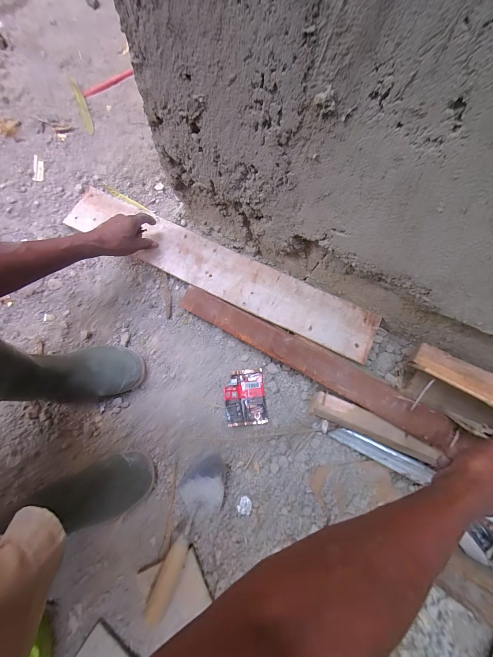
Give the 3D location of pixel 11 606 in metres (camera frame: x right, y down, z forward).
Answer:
(-0.155, 0.181, 0.171)

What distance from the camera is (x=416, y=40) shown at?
178mm

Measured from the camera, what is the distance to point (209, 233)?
1.992 ft

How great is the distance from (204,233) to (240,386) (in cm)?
36.5

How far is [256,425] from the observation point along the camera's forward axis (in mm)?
573

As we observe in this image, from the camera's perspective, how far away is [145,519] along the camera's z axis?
52.7 centimetres

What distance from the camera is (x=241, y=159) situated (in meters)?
0.35

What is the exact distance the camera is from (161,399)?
57.1cm

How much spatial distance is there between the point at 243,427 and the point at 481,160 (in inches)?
20.98

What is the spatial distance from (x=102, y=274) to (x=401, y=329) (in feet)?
2.21

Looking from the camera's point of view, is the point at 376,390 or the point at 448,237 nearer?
the point at 448,237

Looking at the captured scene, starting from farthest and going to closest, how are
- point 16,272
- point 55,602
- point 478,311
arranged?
point 55,602
point 478,311
point 16,272

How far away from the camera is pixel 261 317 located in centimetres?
56.3

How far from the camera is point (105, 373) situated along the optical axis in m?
0.52

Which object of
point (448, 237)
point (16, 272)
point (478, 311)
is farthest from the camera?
point (478, 311)

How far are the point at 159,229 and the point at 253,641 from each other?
64.5cm

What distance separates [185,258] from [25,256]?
0.979ft

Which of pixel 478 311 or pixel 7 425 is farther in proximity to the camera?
pixel 7 425

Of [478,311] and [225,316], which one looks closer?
[478,311]

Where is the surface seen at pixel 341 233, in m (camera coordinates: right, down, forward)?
(0.134, -0.140, 0.388)

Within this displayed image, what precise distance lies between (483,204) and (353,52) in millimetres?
178

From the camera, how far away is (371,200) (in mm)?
313

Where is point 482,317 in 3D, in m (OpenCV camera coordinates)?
(0.324, -0.018, 0.394)
